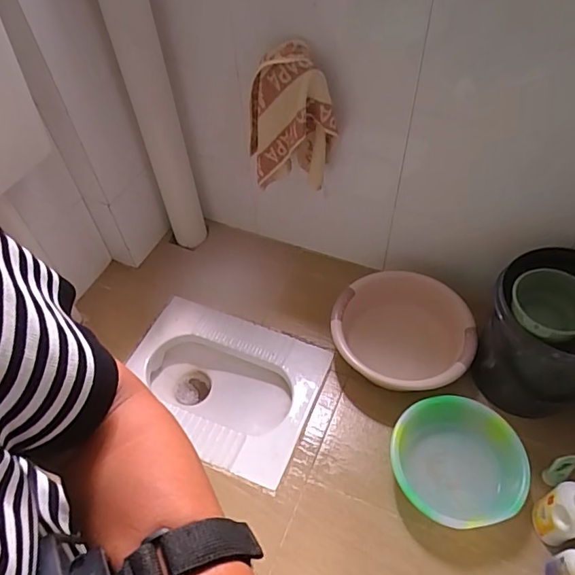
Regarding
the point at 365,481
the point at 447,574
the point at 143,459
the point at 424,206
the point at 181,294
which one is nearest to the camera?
the point at 143,459

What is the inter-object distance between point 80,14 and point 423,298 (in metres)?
1.036

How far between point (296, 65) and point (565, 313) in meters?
0.735

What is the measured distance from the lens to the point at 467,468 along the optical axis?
1.106m

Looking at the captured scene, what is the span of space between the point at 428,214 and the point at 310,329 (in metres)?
0.466

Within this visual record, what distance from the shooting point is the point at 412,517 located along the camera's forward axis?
1.129 m

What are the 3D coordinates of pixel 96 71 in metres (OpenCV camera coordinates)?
(-0.433, -0.490, 1.114)

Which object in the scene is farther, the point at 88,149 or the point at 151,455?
the point at 88,149

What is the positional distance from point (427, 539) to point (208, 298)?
2.907ft

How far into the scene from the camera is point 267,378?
1.429 meters

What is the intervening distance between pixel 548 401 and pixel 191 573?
1169 millimetres

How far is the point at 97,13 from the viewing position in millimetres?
1028

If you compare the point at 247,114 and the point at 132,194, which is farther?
the point at 132,194

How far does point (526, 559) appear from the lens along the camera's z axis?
1.062 meters

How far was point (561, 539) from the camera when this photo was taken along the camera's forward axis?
40.44 inches

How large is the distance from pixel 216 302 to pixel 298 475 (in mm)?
591

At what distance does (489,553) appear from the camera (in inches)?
42.21

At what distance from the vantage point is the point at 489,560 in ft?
3.488

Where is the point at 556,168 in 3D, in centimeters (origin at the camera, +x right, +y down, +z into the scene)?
(68.9, -30.6, 125.8)

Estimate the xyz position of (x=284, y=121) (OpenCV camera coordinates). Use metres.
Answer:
(-0.007, -0.357, 1.055)

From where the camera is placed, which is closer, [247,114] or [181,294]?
[247,114]

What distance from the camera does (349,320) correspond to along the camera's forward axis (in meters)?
1.375

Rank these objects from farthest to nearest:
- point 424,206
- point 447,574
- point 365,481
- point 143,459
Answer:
point 424,206, point 365,481, point 447,574, point 143,459
